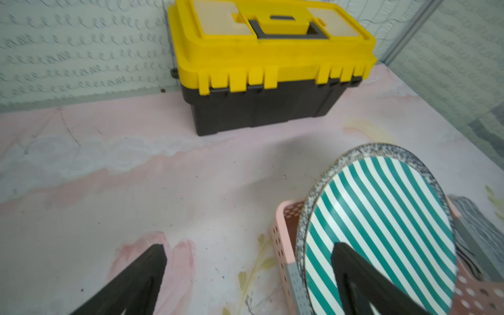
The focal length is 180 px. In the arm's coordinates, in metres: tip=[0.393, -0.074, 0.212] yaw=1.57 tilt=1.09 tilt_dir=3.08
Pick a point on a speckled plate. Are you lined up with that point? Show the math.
Speckled plate: at (377, 205)
Spot straight below the gripper: (231, 275)
Offset right in the picture ≈ 0.202 m
Offset up in the picture ≈ 0.077 m
Picture right, in the arm's axes = (cos(yaw), sin(yaw)) = (cos(1.57), sin(1.57)) = (0.001, 1.000)
Picture up, in the arm's axes = (-sin(yaw), cos(yaw)) = (-1.000, 0.001)
Move = offset right × picture right + offset up × picture up = 0.202 × (0.001, 1.000) + 0.077 × (-1.000, 0.001) = (-0.077, 0.202) m
Target = tip + move = (0.393, -0.074) + (-0.077, 0.202) = (0.316, 0.128) m
Distance to move = √((-0.077)² + 0.202²) = 0.216 m
Lined up (within 0.02 m)? 0.216 ≥ 0.02, so no
